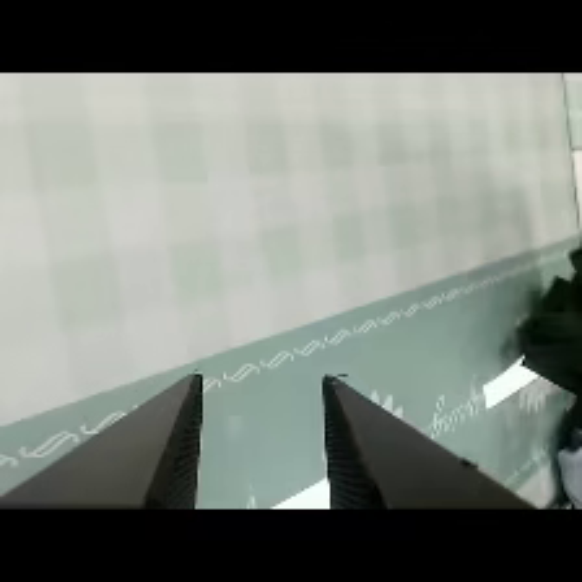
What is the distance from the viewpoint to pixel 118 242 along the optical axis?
1.186ft

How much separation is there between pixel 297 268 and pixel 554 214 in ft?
1.42

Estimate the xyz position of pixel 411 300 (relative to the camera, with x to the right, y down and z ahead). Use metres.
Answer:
(0.124, -0.001, 0.549)

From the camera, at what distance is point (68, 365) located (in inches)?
13.38

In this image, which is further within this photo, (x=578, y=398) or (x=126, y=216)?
(x=578, y=398)

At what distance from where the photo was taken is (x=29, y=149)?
0.33m

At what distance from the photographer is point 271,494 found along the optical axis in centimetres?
43.6

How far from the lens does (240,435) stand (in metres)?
0.42

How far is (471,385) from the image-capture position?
2.011ft

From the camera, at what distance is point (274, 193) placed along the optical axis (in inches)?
17.43

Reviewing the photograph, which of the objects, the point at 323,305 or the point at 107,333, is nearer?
the point at 107,333

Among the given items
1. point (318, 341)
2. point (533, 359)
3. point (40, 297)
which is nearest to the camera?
point (40, 297)

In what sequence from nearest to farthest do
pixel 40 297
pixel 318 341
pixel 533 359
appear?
1. pixel 40 297
2. pixel 318 341
3. pixel 533 359

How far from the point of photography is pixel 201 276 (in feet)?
1.31

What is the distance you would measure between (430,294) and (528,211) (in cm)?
21.6

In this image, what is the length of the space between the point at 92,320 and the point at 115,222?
5.9 cm

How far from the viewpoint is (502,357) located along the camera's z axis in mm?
654

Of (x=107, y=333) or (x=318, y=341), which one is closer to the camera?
(x=107, y=333)

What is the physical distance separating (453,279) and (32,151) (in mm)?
402

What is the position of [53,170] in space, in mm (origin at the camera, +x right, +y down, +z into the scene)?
(-118, -71, 337)

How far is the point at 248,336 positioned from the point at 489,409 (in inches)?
12.99

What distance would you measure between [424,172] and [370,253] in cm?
11.0

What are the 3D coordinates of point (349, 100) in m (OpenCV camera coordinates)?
(0.062, -0.161, 0.498)
